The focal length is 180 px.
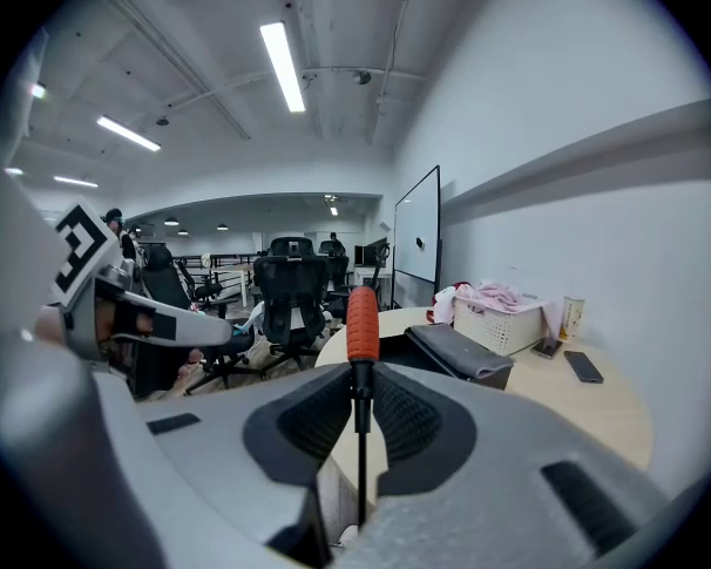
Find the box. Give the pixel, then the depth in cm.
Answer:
[461, 354], 30.9 cm

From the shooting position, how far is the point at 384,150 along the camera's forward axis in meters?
2.78

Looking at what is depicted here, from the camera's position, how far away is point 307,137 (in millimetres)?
2646

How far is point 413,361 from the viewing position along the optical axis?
427mm

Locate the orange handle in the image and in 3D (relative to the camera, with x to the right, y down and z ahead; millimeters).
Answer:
[361,322], at (4, 26, 122)

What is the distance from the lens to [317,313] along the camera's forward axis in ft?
4.61

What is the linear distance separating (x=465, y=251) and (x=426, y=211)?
0.45m

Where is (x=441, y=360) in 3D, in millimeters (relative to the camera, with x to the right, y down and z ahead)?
(173, 156, 321)

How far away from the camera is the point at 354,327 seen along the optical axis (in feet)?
0.40

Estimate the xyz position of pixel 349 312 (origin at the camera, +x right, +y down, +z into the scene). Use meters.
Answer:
(-0.005, 0.021, 0.129)

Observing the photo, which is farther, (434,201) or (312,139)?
(312,139)

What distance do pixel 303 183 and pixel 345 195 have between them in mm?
794

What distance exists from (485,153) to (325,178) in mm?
2700

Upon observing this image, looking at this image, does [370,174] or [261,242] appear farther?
[261,242]

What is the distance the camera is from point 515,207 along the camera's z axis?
2.334ft

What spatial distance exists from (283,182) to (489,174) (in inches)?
123.92

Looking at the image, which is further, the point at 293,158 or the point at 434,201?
the point at 293,158

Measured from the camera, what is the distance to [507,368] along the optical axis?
0.25m

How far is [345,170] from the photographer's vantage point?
9.230 feet
